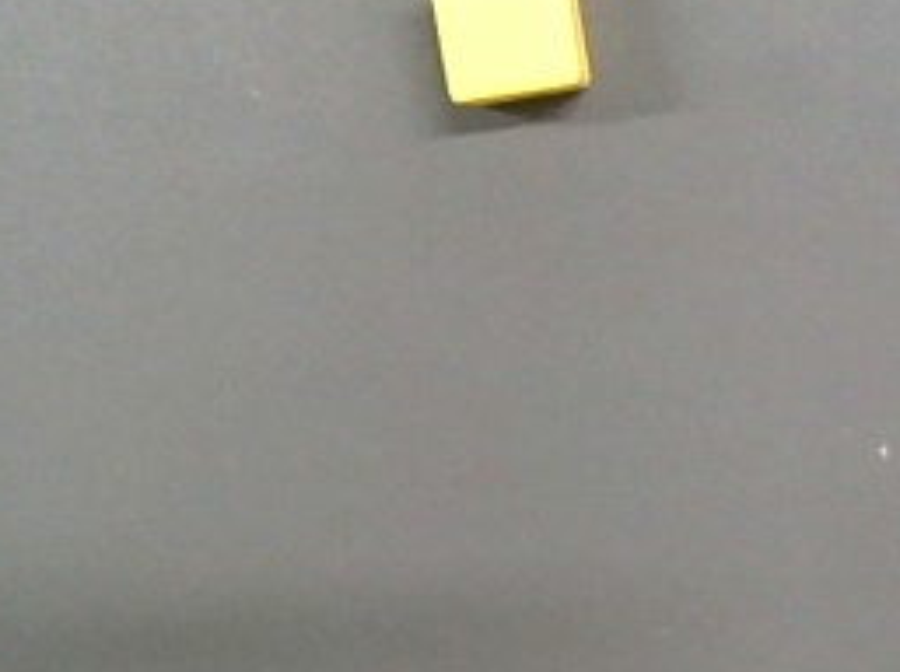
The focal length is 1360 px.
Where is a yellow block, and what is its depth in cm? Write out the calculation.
Location: (506, 8)
Edge pixels: (438, 38), (580, 16)
Size in the image = √((580 - 438)² + (38 - 16)²) = 144 px
Actual size ≈ 5.3 cm
Distance from the camera = focal length · actual size / size in the image = 1360 · 5.3 / 144 = 50.1 cm
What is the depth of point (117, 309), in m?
0.577
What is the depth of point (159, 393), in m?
0.585
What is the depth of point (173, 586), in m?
0.603
